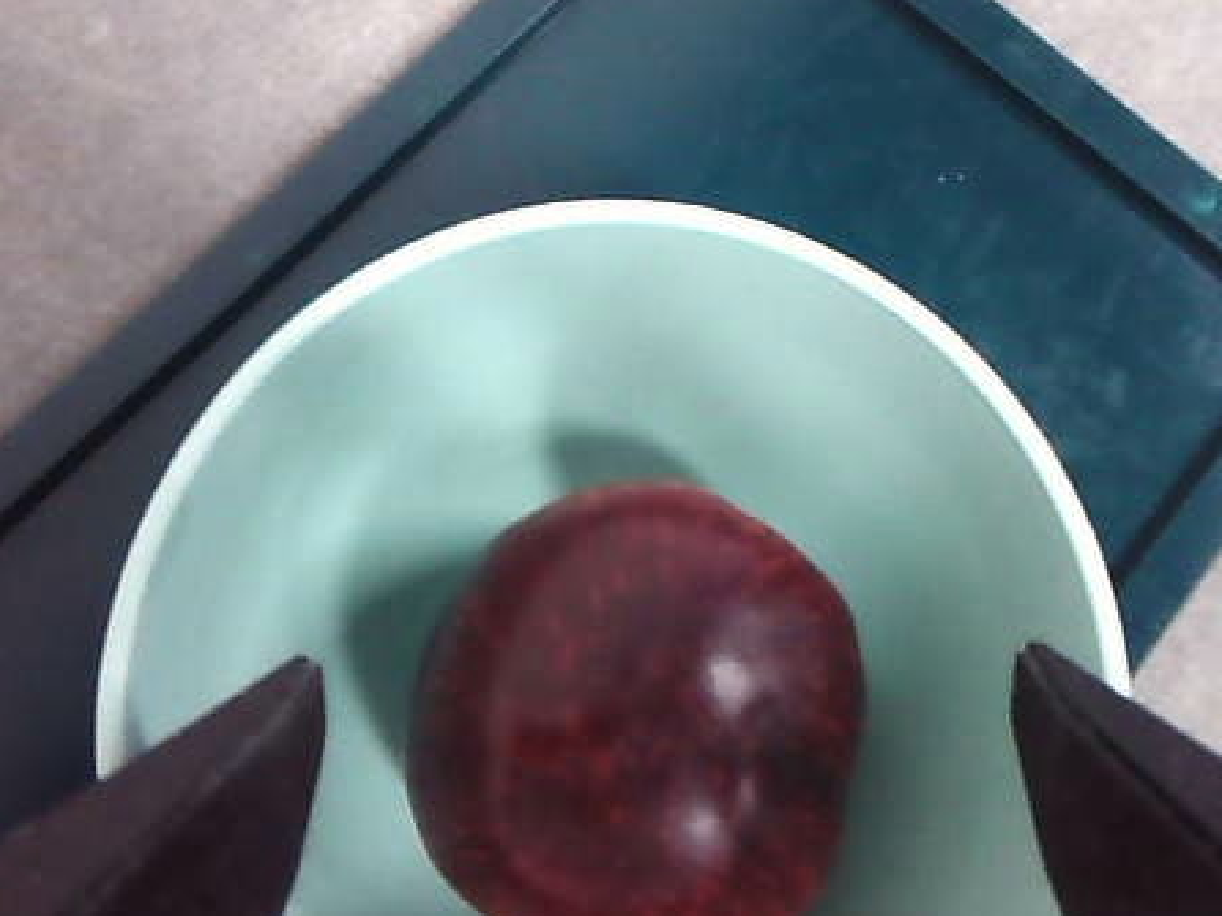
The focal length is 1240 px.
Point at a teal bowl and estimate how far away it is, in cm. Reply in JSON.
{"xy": [329, 441], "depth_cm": 18.4}
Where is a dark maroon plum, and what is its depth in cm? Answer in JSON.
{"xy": [641, 728], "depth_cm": 15.1}
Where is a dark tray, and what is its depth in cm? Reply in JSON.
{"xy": [928, 113], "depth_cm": 24.2}
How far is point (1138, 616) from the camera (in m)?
0.216
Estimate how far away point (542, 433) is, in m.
0.211
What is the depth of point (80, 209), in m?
0.222
